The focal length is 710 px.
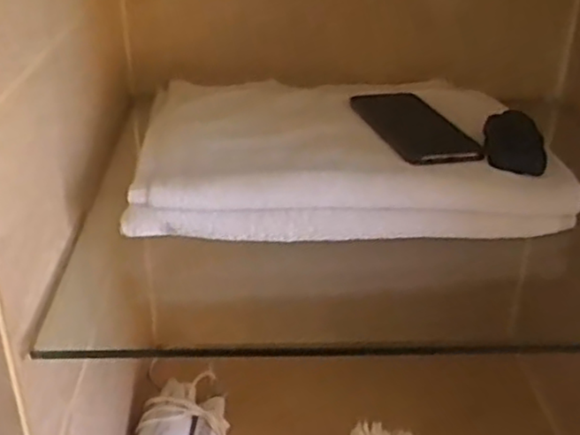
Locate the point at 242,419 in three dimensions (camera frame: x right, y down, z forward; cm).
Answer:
(-6.6, 28.1, 98.1)

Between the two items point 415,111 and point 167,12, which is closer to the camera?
point 415,111

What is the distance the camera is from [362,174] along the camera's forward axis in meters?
0.63

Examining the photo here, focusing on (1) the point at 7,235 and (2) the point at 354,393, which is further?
(2) the point at 354,393

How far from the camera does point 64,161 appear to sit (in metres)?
0.63

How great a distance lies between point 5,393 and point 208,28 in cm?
61.9

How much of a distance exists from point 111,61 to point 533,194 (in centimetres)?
51.1

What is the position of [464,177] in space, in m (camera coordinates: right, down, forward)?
(0.158, -0.036, 0.639)

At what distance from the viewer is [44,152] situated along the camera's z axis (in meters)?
0.58

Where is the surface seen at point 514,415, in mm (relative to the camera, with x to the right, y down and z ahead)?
(312, 276, 984)

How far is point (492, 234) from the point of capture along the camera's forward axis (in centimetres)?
64.0

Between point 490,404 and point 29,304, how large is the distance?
2.277ft

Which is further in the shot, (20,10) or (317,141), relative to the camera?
(317,141)

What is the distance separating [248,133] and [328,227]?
0.13 metres

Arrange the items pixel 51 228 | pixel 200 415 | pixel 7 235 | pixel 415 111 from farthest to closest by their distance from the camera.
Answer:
pixel 200 415, pixel 415 111, pixel 51 228, pixel 7 235

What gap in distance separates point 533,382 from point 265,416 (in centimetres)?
39.3

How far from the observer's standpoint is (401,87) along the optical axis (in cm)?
82.2

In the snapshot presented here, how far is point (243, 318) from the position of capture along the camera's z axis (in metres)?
1.10

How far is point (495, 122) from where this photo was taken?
0.71 metres

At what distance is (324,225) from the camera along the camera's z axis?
0.62m

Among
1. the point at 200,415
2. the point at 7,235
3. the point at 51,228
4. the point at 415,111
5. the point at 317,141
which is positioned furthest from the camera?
the point at 200,415

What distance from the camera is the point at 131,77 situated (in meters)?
0.93

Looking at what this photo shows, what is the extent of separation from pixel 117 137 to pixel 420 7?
46.2 centimetres
